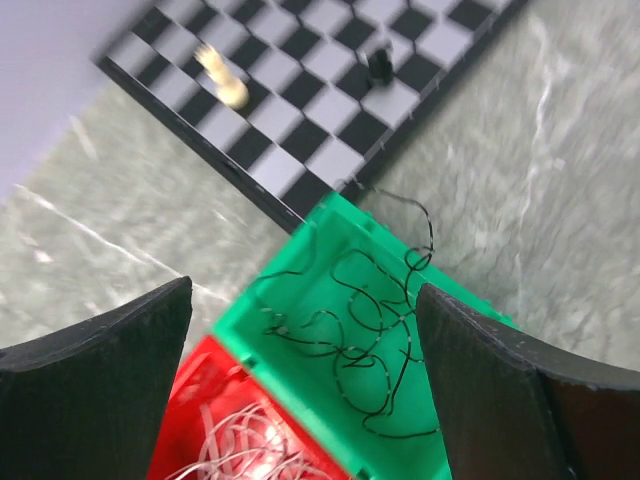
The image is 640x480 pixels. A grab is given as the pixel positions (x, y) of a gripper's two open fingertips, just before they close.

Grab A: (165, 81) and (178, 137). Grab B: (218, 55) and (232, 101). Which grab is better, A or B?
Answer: B

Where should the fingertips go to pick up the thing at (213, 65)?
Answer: [[196, 67], [249, 92]]

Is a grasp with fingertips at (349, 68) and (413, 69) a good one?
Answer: Yes

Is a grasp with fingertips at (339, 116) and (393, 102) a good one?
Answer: No

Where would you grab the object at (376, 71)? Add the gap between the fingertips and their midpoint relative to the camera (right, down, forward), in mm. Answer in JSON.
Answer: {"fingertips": [[367, 100], [394, 46]], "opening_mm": 56, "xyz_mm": [53, -142, 327]}

